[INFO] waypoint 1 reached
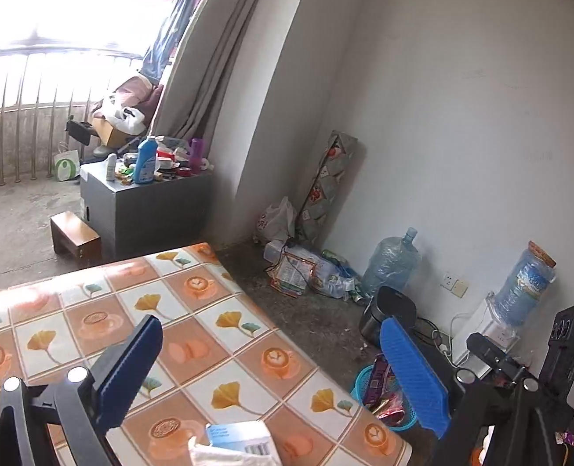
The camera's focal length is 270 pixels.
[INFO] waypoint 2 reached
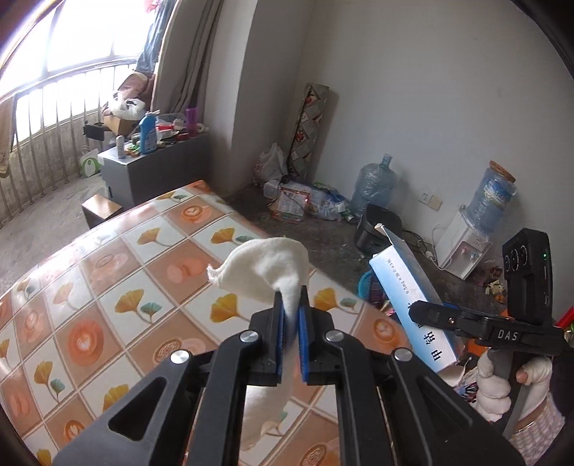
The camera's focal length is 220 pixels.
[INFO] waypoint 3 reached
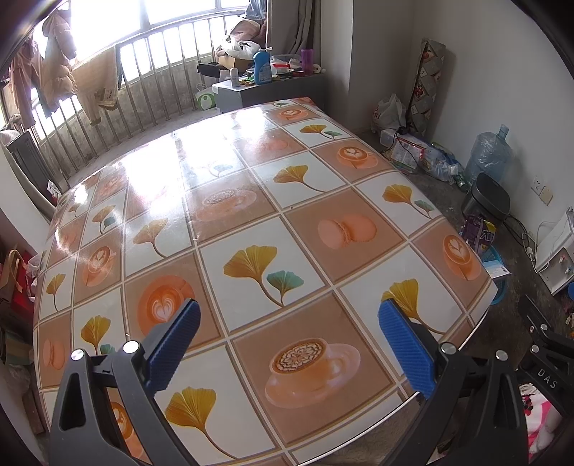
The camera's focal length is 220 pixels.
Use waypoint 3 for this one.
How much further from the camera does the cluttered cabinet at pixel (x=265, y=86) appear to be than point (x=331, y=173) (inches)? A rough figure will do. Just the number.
24
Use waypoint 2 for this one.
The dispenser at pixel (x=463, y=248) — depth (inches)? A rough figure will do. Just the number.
43
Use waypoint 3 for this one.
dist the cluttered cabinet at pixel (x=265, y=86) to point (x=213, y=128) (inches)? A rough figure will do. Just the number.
28
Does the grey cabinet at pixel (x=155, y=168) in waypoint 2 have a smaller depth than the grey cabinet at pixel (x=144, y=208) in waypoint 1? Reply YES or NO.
YES
